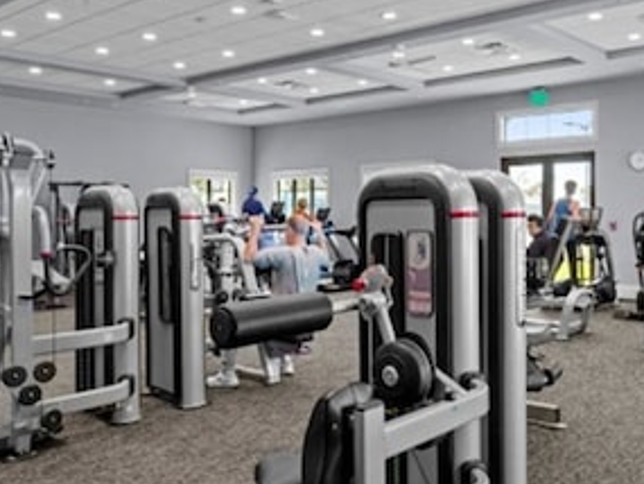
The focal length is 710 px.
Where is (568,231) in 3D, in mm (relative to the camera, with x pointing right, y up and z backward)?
(2016, 85, -5535)

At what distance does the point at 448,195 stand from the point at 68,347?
2.56 meters

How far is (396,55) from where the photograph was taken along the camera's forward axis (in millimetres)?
9365

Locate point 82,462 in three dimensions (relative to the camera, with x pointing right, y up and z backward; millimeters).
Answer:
(-1201, -1128, -3845)

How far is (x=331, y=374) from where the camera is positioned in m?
5.70

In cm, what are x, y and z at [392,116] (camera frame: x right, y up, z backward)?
(134, 233, -1298)

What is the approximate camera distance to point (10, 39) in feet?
29.8

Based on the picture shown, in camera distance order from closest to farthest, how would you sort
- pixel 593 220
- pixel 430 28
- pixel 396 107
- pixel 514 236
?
pixel 514 236 < pixel 593 220 < pixel 430 28 < pixel 396 107

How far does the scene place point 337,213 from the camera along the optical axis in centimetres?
1391

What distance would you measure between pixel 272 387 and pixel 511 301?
2.81 m

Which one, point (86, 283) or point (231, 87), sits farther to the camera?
point (231, 87)

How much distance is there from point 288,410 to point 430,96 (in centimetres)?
820

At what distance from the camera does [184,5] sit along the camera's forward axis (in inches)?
295

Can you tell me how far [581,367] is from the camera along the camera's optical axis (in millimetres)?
5592

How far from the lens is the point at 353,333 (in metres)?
7.66

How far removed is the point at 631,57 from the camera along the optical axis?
876 centimetres

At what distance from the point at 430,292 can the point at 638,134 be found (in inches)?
324

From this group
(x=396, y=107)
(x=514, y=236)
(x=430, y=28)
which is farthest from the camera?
(x=396, y=107)

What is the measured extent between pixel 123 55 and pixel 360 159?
5.11m

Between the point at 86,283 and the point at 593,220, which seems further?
the point at 593,220

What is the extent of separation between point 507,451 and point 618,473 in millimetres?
780

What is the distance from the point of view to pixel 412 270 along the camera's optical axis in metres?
2.86

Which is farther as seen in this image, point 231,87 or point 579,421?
point 231,87
